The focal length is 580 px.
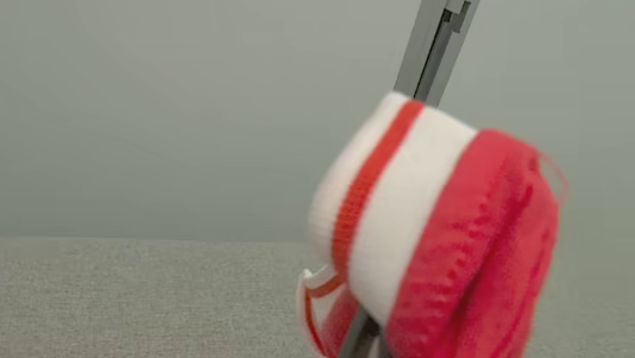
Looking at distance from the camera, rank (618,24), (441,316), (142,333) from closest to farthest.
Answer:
(441,316)
(142,333)
(618,24)

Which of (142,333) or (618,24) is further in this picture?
(618,24)

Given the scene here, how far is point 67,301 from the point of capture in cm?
34.3

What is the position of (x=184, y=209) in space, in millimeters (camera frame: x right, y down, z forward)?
(-146, 37, 688)

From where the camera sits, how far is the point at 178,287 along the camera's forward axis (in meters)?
0.371

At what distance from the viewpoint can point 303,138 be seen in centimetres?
67.5

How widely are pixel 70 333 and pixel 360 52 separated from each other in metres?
0.418

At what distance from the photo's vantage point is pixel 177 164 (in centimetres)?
65.4

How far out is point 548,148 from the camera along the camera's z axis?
0.767 m

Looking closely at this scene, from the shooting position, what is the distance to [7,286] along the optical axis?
0.347 meters

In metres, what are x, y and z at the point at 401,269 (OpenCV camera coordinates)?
(0.012, 0.013, 0.080)

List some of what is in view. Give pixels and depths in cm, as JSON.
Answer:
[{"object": "garment", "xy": [437, 233], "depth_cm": 7.9}]

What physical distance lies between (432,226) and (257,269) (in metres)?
0.333

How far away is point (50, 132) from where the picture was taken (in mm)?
606

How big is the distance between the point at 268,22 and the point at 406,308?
0.545 m

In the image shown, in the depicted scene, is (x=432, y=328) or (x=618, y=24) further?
(x=618, y=24)

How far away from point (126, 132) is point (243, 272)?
0.283 meters

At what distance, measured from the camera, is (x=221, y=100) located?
2.057 feet
